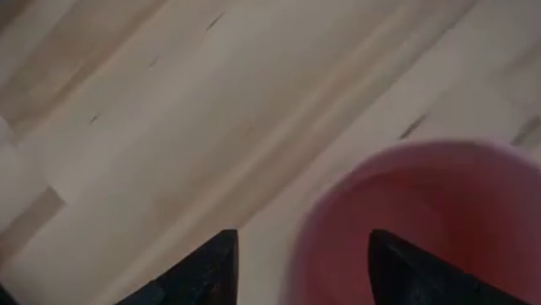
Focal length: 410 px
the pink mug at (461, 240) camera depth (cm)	18.9
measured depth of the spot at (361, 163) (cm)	20.3
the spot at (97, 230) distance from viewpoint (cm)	21.0
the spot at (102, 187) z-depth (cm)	21.2
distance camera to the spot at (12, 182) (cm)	21.5
